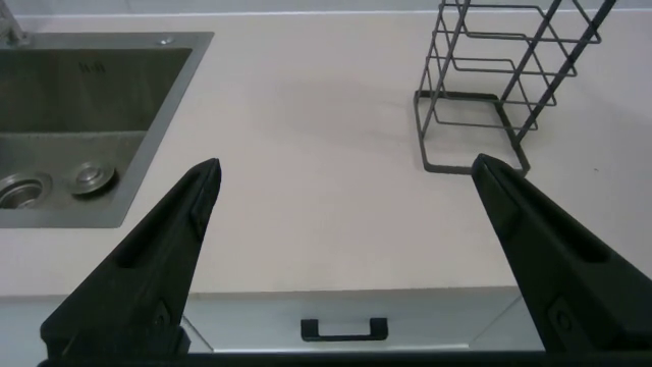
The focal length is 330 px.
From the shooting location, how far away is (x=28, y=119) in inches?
25.11

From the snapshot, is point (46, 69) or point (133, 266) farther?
point (46, 69)

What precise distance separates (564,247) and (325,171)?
11.75 inches

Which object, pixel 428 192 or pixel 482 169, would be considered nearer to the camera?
pixel 482 169

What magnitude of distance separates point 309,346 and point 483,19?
66.4cm

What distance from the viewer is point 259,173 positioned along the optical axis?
1.220 ft

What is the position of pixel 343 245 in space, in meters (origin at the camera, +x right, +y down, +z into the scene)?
(0.016, 0.052, 0.312)

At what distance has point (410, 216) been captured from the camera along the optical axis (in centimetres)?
33.4

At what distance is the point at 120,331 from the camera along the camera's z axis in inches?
2.54

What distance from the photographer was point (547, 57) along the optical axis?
0.552m

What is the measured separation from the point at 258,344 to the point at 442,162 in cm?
32.5

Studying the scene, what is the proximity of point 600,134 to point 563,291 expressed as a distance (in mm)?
462

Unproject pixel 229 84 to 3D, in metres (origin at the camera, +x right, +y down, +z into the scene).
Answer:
(-0.142, -0.155, 0.488)

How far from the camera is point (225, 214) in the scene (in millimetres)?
335

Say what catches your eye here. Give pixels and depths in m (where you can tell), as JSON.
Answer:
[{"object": "steel sink", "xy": [83, 112], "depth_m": 0.630}, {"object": "drawer handle", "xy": [342, 328], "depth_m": 0.379}, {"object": "wire rack", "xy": [500, 83]}]

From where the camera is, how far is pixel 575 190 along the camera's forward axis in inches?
14.18

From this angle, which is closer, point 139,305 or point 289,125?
point 139,305

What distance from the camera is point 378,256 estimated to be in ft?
0.999
